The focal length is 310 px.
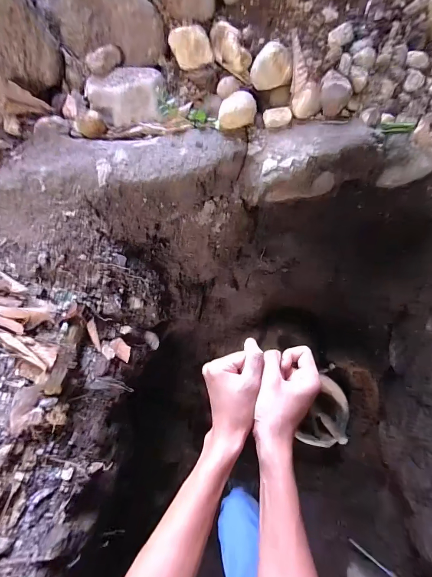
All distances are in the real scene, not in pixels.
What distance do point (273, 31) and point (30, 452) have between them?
0.913 metres

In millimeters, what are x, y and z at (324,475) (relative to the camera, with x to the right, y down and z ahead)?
(404, 699, 1156)

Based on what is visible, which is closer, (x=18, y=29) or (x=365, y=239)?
(x=18, y=29)

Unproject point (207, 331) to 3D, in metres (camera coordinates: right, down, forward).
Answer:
(-0.031, 0.149, 1.067)

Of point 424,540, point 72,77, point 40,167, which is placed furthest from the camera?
point 424,540

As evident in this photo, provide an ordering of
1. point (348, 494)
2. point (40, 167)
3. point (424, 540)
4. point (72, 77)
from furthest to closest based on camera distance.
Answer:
1. point (348, 494)
2. point (424, 540)
3. point (72, 77)
4. point (40, 167)

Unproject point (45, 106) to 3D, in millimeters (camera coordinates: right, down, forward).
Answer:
(-341, -365, 620)

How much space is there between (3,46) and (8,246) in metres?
0.357

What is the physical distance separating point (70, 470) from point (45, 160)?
0.571 meters

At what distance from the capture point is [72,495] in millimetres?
555

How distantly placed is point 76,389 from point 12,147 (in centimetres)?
47.5

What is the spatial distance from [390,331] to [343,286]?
0.620ft

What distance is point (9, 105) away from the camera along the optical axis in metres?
0.600

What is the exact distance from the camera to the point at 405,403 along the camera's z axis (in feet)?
2.821

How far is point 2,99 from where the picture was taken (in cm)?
59.7

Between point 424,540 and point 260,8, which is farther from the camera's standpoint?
point 424,540

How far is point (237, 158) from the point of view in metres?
0.603

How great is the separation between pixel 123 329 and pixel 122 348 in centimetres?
4.2

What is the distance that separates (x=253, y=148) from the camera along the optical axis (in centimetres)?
59.4

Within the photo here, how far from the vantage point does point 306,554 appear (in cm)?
30.9

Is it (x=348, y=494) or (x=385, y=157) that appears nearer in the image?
(x=385, y=157)

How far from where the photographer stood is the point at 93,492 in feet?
1.953

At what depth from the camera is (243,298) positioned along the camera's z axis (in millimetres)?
1053
